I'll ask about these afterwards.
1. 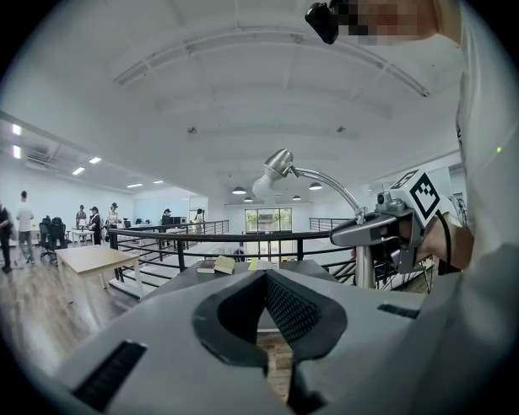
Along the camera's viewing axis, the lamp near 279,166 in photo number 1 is twenty-nine centimetres out.
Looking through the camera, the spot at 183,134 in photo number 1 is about three hundred twelve centimetres away.
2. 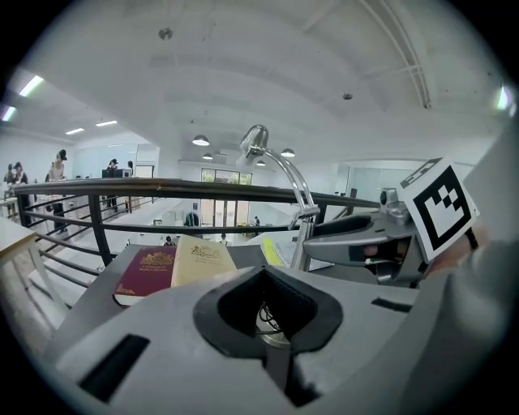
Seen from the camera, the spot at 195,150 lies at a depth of five hundred eighty-two centimetres.
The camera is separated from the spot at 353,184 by four hundred sixty-nine centimetres.
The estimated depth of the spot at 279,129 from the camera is four hundred fifty-two centimetres.
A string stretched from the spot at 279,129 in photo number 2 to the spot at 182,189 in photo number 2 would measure five hundred twenty-two centimetres.
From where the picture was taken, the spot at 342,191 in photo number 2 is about four hundred eighty-four centimetres away.
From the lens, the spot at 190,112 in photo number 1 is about two hundred forty-one centimetres away.
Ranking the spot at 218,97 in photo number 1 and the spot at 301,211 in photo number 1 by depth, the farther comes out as the spot at 301,211 in photo number 1.
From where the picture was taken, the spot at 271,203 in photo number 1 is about seven hundred twenty-nine centimetres away.
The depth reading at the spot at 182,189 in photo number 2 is forty-nine centimetres.
